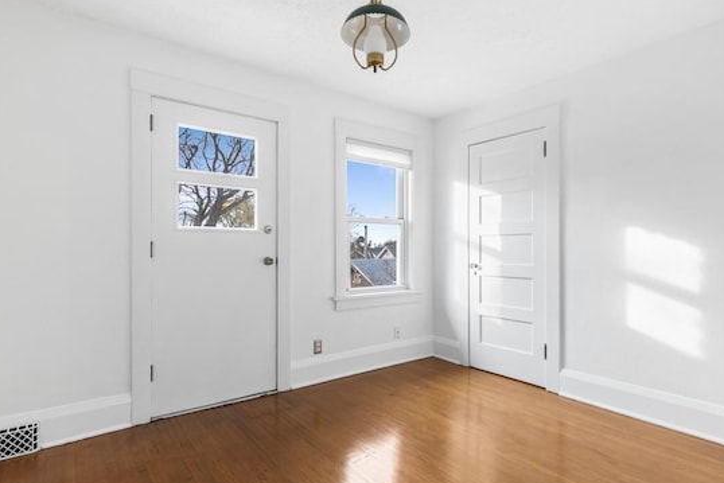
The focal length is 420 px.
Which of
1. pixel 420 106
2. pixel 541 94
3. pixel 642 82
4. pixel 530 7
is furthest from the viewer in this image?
pixel 420 106

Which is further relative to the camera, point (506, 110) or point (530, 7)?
point (506, 110)

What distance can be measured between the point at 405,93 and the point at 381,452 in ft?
9.42

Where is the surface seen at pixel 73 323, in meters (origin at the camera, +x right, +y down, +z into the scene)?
(-1.71, 0.49, 2.50)

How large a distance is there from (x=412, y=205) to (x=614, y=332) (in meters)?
2.12

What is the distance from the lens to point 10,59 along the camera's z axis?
2379mm

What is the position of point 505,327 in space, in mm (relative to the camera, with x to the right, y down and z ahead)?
(1277, 768, 3633)

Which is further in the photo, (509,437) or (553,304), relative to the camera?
(553,304)

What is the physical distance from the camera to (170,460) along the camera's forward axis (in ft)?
7.27

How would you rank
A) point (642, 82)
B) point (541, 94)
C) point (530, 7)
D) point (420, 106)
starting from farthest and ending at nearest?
1. point (420, 106)
2. point (541, 94)
3. point (642, 82)
4. point (530, 7)

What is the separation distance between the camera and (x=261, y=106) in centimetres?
322

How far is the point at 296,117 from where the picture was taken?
11.3 feet

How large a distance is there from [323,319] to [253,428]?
3.68 feet

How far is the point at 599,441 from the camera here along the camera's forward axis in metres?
2.38

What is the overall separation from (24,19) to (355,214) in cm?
255

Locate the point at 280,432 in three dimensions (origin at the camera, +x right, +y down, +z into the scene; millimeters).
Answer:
(-500, 1183, 2552)

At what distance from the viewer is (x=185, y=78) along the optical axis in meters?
2.92

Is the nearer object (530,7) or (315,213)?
(530,7)

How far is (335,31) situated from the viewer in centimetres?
268

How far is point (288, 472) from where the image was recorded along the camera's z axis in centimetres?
209

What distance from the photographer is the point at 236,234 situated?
3088mm

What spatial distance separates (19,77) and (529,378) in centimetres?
403

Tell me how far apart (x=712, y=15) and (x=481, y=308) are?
2.60 m
